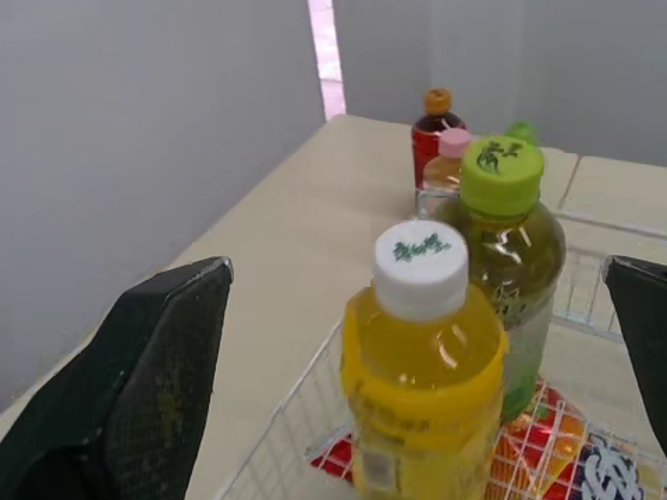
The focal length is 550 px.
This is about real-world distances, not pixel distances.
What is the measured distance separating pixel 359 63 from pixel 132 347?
3.382 ft

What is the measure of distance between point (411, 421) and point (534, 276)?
0.078 m

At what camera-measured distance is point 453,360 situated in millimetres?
178

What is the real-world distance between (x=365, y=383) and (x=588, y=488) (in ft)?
0.625

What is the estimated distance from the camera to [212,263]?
98 mm

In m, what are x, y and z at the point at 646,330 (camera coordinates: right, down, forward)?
(0.051, 0.013, 0.087)

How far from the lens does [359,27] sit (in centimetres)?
97.5

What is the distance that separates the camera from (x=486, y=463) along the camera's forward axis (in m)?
0.216

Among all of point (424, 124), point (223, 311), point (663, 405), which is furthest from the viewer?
point (424, 124)

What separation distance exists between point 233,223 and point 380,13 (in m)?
0.486

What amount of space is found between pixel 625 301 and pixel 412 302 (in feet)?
0.282

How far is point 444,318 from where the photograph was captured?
175 mm

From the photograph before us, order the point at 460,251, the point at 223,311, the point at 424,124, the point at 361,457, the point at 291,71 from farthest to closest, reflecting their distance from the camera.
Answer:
the point at 291,71 > the point at 424,124 > the point at 361,457 > the point at 460,251 > the point at 223,311

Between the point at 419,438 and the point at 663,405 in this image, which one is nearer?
the point at 663,405

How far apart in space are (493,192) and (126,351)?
0.541ft

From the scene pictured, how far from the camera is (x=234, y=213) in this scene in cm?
73.0

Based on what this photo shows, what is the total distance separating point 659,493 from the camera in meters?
0.307

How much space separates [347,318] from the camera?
208 mm

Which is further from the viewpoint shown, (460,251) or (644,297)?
(460,251)

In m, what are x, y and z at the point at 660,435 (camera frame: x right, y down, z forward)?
(0.051, 0.029, 0.083)

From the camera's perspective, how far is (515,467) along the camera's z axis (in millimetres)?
307

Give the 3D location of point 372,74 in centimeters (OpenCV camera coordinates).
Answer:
(7.5, -33.6, 103.1)

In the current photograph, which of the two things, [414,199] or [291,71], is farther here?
[291,71]
